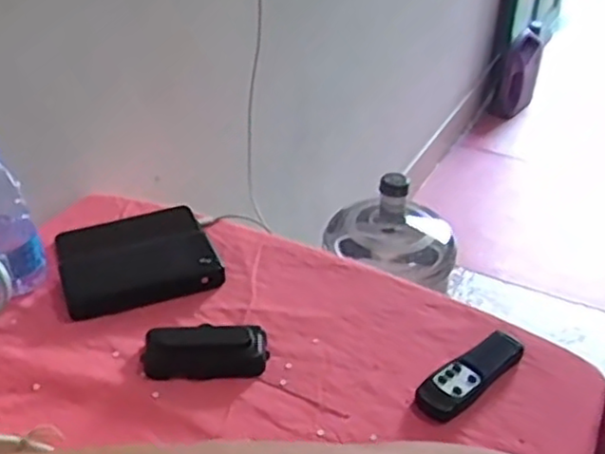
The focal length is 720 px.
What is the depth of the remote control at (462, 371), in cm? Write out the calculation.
Edge pixels: (423, 414), (516, 339)
Physical span across the line of sight: about 10.2 cm
Span in pixels = sqrt((516 - 423)^2 + (414 - 339)^2) = 119 px
Depth = focal length * physical span / span in pixels = 720 * 10.2 / 119 = 61.7 cm
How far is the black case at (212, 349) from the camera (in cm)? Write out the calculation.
Edge pixels: (142, 352), (269, 352)
Physical span across the line of sight: about 11.2 cm
Span in pixels = 269 - 142 = 127 px
Depth = focal length * physical span / span in pixels = 720 * 11.2 / 127 = 63.5 cm
